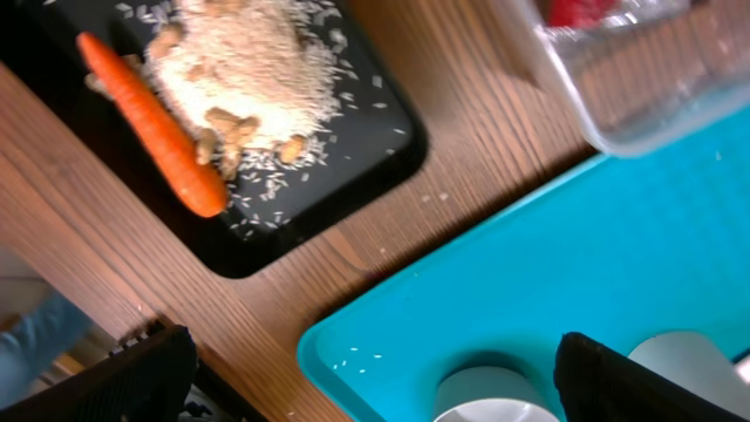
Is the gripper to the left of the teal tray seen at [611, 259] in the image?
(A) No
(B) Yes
B
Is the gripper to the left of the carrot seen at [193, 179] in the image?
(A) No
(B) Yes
A
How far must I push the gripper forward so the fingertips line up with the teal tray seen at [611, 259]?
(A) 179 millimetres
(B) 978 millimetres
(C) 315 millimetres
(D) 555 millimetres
A
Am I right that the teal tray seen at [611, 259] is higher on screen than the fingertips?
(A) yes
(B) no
A
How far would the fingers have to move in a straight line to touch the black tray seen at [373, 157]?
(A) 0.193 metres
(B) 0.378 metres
A
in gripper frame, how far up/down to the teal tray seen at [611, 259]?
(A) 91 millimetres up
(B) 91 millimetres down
B
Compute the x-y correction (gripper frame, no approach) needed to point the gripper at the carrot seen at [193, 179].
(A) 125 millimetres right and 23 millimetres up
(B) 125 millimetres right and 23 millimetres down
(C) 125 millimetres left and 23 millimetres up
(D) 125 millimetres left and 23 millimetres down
D
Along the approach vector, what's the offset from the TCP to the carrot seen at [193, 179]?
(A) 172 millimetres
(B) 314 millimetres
A
